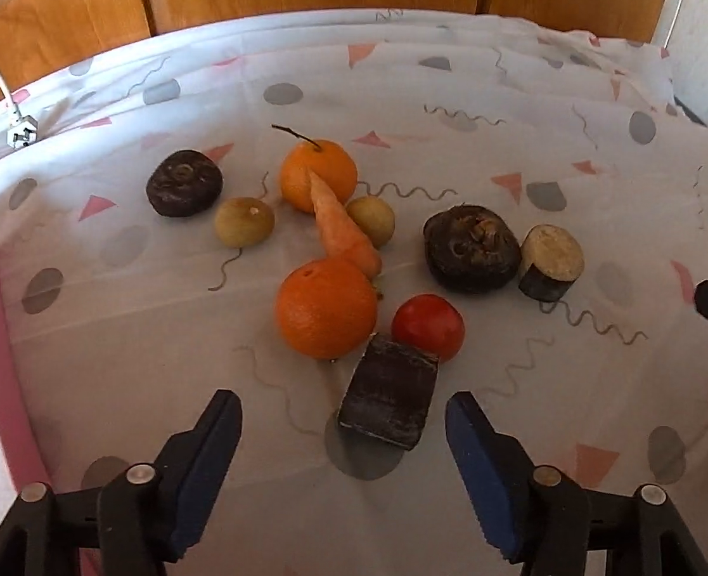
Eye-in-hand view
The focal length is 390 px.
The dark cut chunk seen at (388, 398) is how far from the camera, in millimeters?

About 115 millimeters from the camera.

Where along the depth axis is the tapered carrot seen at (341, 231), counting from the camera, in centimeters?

About 16.5 centimeters.

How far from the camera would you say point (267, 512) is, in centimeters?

The camera is 11.6 centimeters from point (267, 512).

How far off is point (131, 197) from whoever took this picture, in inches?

Its depth is about 8.0 inches.

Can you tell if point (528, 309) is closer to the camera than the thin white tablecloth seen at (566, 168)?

yes

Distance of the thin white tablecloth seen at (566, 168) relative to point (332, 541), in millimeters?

It comes to 269 millimeters.

